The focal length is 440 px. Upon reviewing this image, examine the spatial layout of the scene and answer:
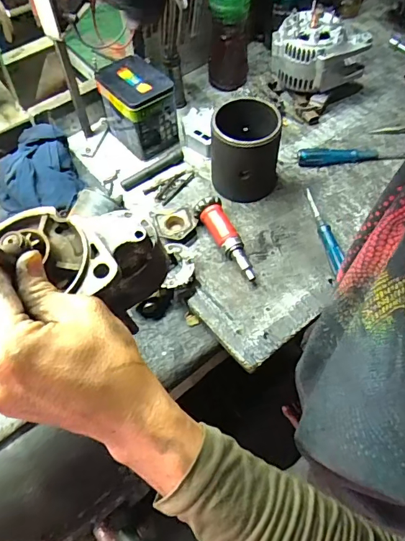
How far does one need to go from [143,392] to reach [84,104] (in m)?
0.745

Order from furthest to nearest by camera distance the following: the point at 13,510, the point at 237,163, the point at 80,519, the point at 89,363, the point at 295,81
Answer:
1. the point at 295,81
2. the point at 237,163
3. the point at 80,519
4. the point at 13,510
5. the point at 89,363

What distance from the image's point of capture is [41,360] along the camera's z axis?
0.237 metres

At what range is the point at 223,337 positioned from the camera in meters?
0.655

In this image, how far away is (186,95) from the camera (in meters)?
0.944

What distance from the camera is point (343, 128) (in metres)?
0.876

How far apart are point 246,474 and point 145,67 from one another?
744 mm

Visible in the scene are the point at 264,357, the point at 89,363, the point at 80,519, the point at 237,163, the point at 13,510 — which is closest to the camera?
the point at 89,363

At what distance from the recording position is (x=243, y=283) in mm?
690

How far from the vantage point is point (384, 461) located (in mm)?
333

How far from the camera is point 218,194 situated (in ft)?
2.573

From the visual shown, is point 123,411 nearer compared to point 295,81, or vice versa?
point 123,411

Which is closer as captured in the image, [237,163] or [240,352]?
[240,352]

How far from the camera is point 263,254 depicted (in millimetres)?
719

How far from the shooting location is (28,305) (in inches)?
10.86

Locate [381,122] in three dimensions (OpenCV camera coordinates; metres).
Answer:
(0.354, -0.293, 0.877)

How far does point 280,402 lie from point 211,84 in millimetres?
1007

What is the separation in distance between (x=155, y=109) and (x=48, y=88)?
0.985 meters

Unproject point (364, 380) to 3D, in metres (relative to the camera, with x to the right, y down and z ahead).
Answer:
(0.138, 0.094, 0.375)

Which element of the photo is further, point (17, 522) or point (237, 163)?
point (237, 163)

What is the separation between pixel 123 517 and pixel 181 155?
0.616 meters

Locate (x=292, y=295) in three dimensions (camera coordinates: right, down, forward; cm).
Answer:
(13.8, 3.8, 67.4)

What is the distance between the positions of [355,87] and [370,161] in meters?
0.220
